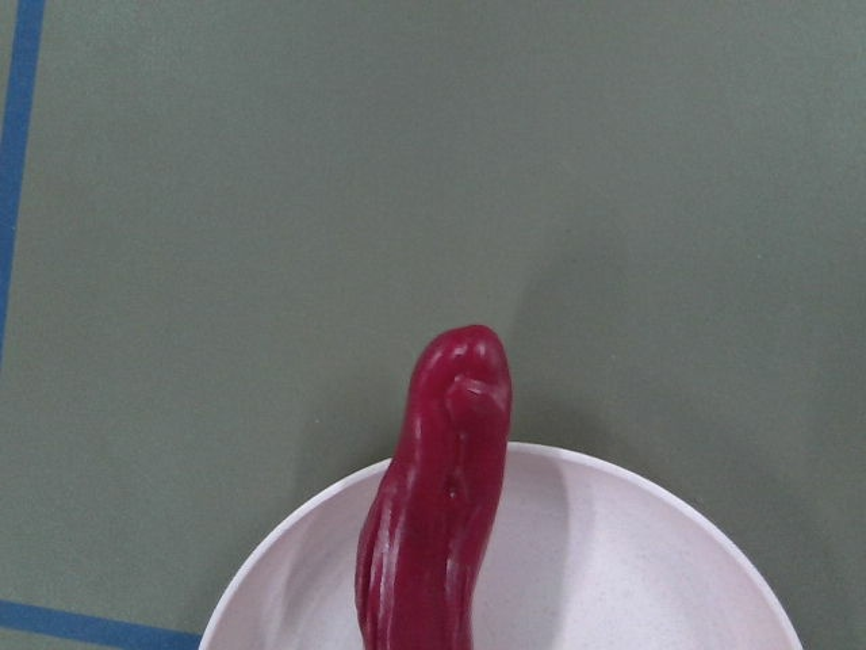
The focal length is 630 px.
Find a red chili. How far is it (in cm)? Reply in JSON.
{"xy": [422, 545], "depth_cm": 16.7}
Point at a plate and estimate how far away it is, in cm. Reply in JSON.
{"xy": [600, 561], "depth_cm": 20.9}
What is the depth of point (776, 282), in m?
0.212
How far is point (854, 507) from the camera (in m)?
0.212
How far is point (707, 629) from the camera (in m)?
0.206
